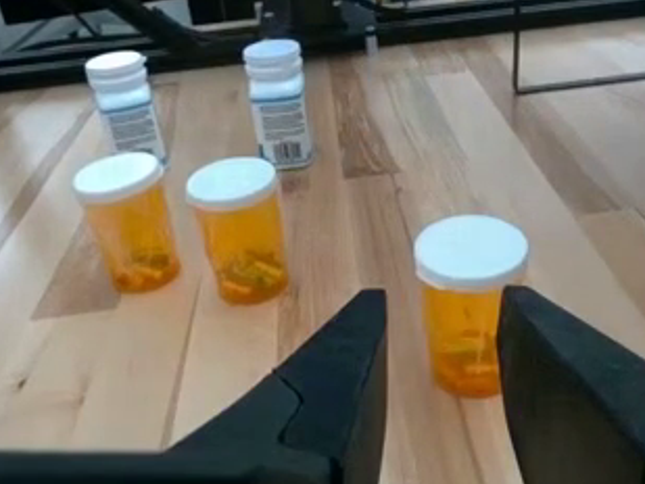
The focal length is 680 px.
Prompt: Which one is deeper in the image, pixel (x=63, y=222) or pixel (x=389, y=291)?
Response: pixel (x=63, y=222)

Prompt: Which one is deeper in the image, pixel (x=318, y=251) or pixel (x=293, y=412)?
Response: pixel (x=318, y=251)

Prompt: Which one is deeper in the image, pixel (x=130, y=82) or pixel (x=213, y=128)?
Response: pixel (x=213, y=128)

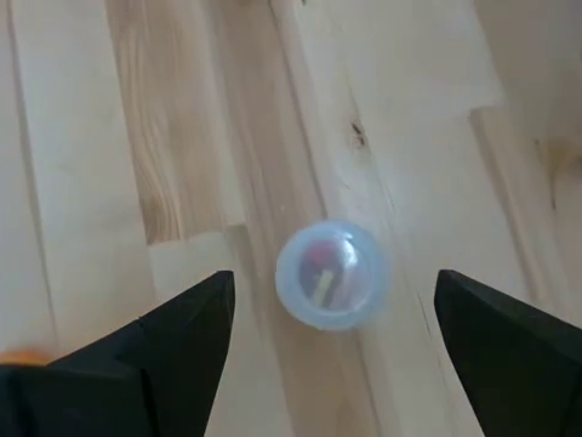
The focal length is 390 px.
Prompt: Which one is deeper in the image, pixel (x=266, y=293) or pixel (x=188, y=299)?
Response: pixel (x=266, y=293)

